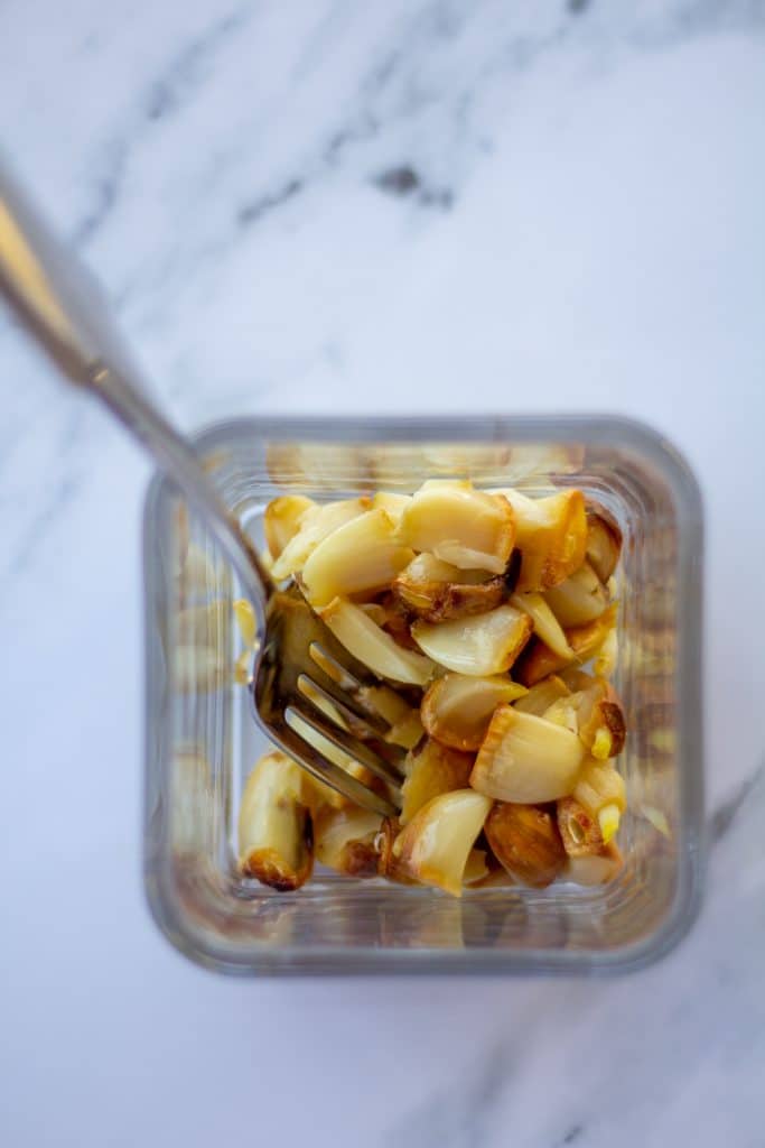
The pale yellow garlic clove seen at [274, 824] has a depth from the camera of 36.9 cm.
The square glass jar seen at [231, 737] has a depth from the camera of 38.7 cm.
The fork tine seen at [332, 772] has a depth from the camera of 36.3 cm.
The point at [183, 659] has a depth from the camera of 35.3 cm.
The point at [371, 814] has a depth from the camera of 37.1 cm.
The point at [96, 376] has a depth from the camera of 28.9 cm.
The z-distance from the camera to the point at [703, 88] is 41.3 cm.
